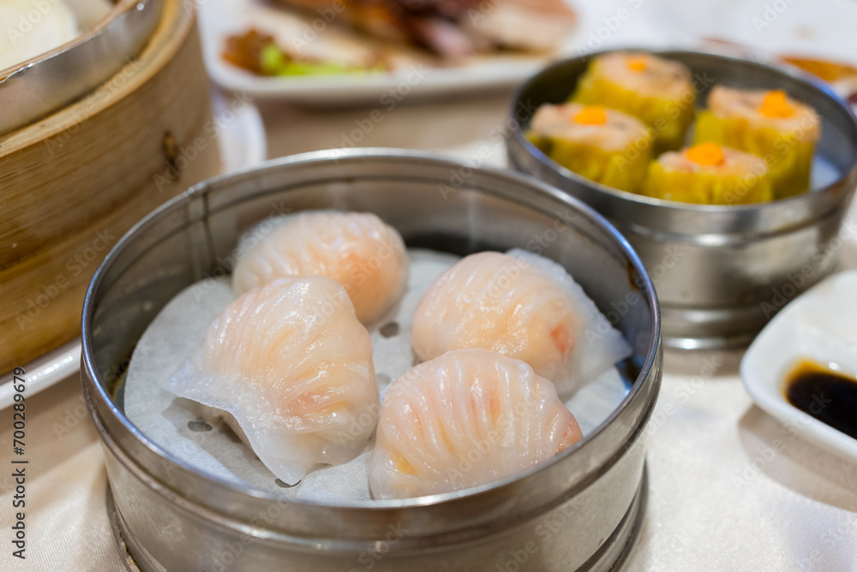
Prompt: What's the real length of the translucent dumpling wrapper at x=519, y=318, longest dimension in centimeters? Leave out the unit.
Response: 5.7

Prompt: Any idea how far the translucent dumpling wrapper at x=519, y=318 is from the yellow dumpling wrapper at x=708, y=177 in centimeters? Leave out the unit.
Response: 8.6

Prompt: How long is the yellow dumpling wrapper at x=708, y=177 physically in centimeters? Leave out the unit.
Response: 3.8

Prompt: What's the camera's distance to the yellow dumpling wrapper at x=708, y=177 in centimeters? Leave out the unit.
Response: 34.9

